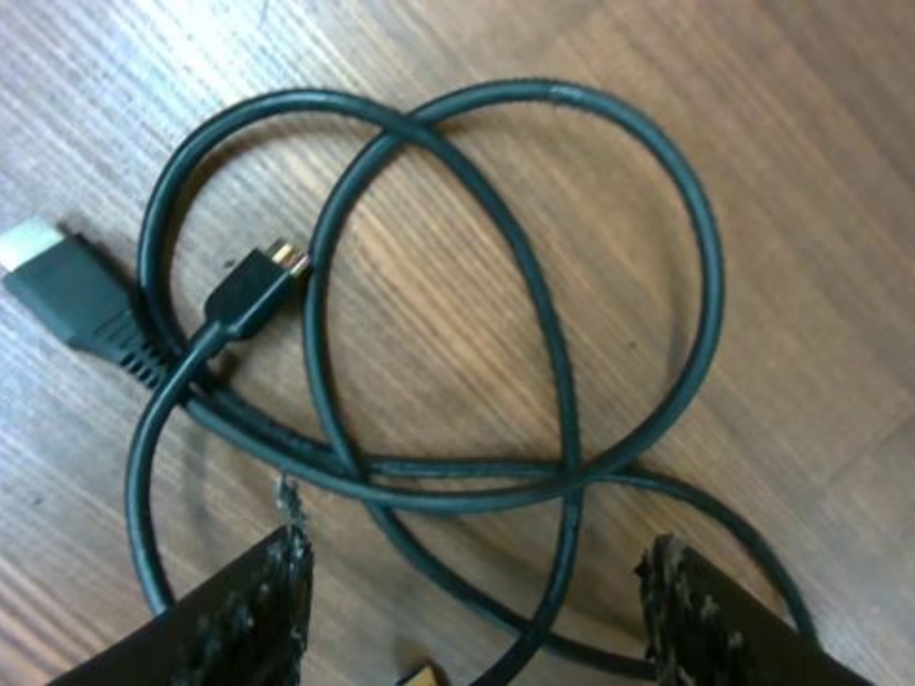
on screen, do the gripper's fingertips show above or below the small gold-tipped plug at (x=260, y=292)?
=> In the 2D image, the gripper's fingertips are below the small gold-tipped plug at (x=260, y=292).
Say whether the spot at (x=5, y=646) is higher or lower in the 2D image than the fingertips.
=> The spot at (x=5, y=646) is lower in the 2D image.
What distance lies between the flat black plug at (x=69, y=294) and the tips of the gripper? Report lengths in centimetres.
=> The flat black plug at (x=69, y=294) sits 11.9cm from the gripper's fingertips.
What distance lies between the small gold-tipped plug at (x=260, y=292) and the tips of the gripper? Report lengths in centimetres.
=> The small gold-tipped plug at (x=260, y=292) sits 8.9cm from the gripper's fingertips.
